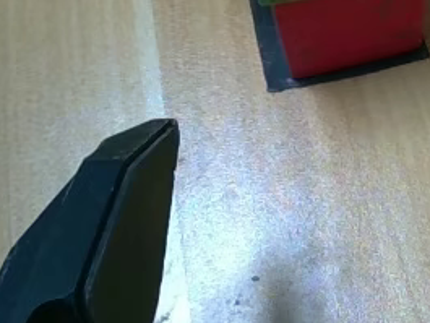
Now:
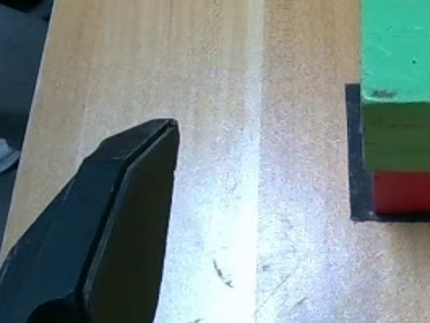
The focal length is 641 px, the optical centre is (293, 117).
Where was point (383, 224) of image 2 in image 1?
[304, 89]
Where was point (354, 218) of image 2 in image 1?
[271, 89]
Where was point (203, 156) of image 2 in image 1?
[94, 61]
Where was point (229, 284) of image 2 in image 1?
hidden
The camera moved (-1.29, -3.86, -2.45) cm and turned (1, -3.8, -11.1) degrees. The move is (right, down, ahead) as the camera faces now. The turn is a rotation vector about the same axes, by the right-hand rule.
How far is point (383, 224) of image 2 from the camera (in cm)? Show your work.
In image 1: (304, 89)
Lens distortion: small
With the camera's turn undone = (304, 89) rotated by (-1, 3.8, 11.1) degrees = (350, 107)
Parallax in y = 107 - 224 = -117 px
Pixels from centre = 107 - 117 = -10 px
Depth = (focal length * move down - pixels from centre * move ahead) / parallax = (641 * (-3.86) - (-10) * (-2.45)) / (-117) = (-2474.26 - 24.5) / (-117) = -2498.76 / (-117) = 21.4 cm
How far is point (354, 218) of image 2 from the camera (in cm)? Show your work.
In image 1: (271, 89)
Lens distortion: small
With the camera's turn undone = (271, 89) rotated by (-1, 3.8, 11.1) degrees = (318, 101)
Parallax in y = 101 - 218 = -117 px
Pixels from centre = 101 - 117 = -16 px
Depth = (focal length * move down - pixels from centre * move ahead) / parallax = (641 * (-3.86) - (-16) * (-2.45)) / (-117) = (-2474.26 - 39.2) / (-117) = -2513.46 / (-117) = 21.5 cm
